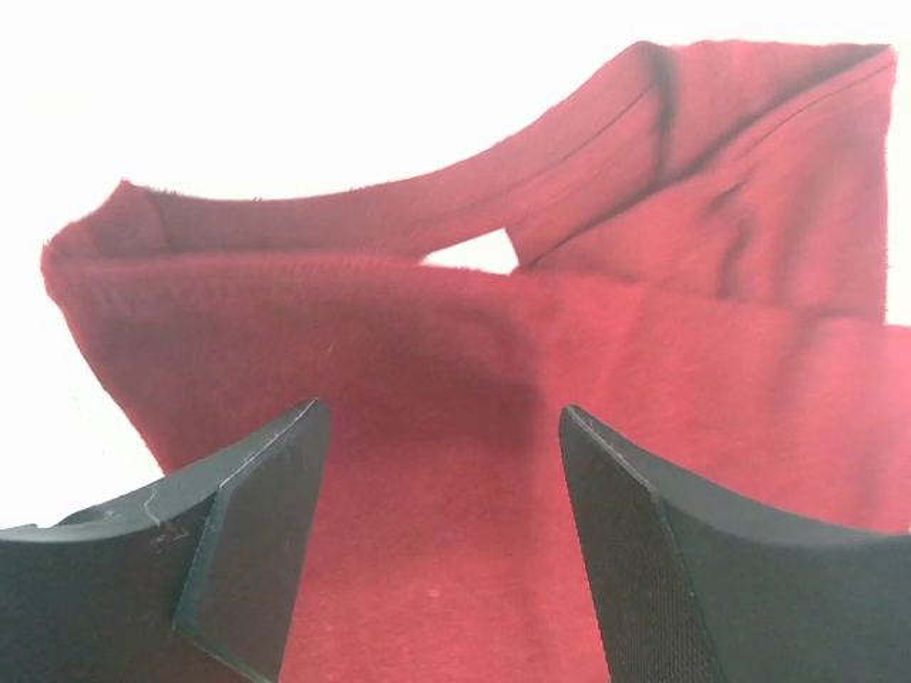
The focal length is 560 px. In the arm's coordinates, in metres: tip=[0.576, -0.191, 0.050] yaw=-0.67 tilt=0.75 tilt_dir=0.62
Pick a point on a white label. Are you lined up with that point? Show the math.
White label: at (488, 252)
Where the gripper would land if lowered straight down: (420, 393)
Gap right in the image ≈ 0.023 m
Gap up in the image ≈ 0.042 m
Image right, in the arm's axes = (cos(yaw), sin(yaw)) = (cos(-0.67), sin(-0.67)) = (0.784, -0.621)
Image up, in the arm's axes = (-sin(yaw), cos(yaw)) = (0.621, 0.784)
Move = gap right · image right + gap up · image up = 0.023 · (0.784, -0.621) + 0.042 · (0.621, 0.784) = (0.044, 0.019) m
Target = tip + move = (0.576, -0.191) + (0.044, 0.019) = (0.620, -0.172) m
Length of the move = √(0.044² + 0.019²) = 0.048 m
Lined up (within 0.02 m)? 0.048 ≥ 0.02, so no
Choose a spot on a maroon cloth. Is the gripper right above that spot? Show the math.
Maroon cloth: at (691, 209)
Where the gripper would land if lowered straight down: (420, 393)
Gap right in the image ≈ 0.089 m
Gap up in the image ≈ 0.057 m
Image right, in the arm's axes = (cos(yaw), sin(yaw)) = (cos(-0.67), sin(-0.67)) = (0.784, -0.621)
Image up, in the arm's axes = (-sin(yaw), cos(yaw)) = (0.621, 0.784)
Move = gap right · image right + gap up · image up = 0.089 · (0.784, -0.621) + 0.057 · (0.621, 0.784) = (0.105, -0.011) m
Target = tip + move = (0.576, -0.191) + (0.105, -0.011) = (0.681, -0.202) m
Length of the move = √(0.105² + (-0.011)²) = 0.106 m
Lined up (within 0.02 m)? 0.106 ≥ 0.02, so no
